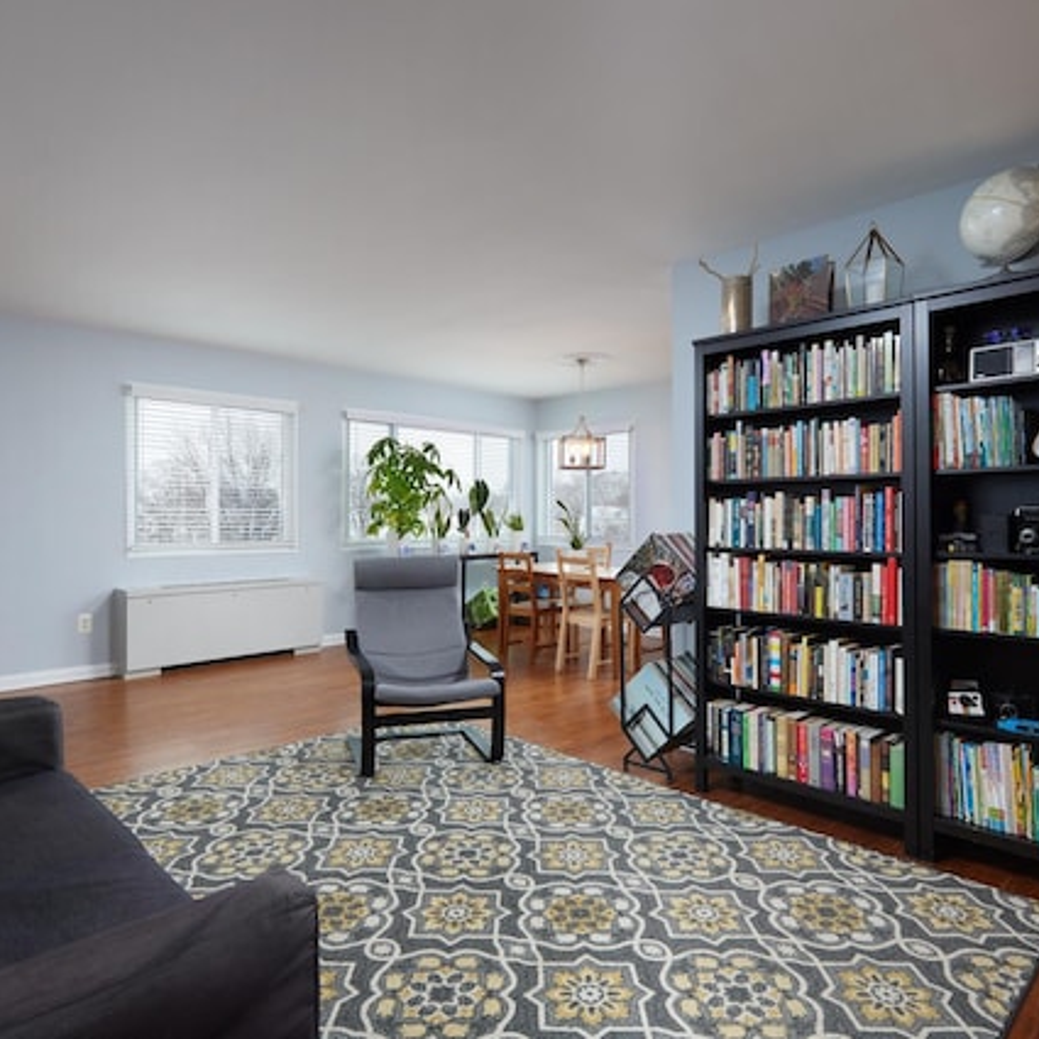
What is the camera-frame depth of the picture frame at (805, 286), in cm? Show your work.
Opposite edges: (801, 260), (801, 321)
Real size parallel to the image plane ≈ 25.0 cm
Size in pixels = 321 - 260 = 61 px
Focal length ≈ 760 px
Depth = focal length * real size / size in pixels = 760 * 25.0 / 61 = 311.5 cm
